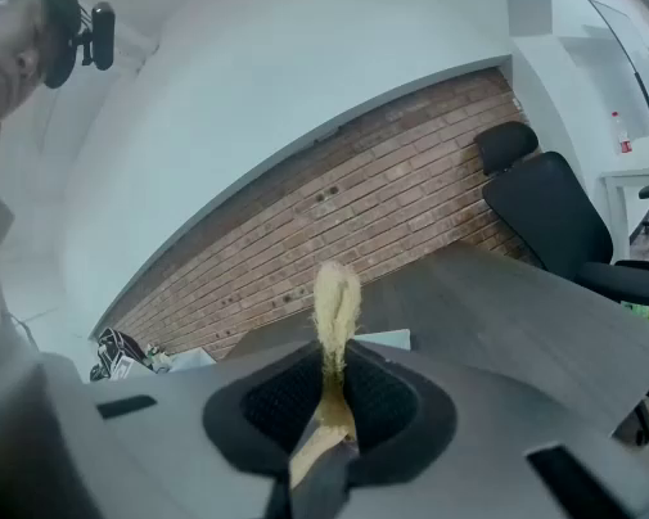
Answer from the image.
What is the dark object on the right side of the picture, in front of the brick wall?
It is a black office chair with a headrest.
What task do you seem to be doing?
Holding up a pale, frayed fibrous strand.
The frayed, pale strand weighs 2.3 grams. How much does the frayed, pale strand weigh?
2.3 grams.
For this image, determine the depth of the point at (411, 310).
50.5 cm
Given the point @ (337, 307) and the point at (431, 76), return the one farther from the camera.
the point at (431, 76)
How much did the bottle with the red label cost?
I can't tell from the photo.
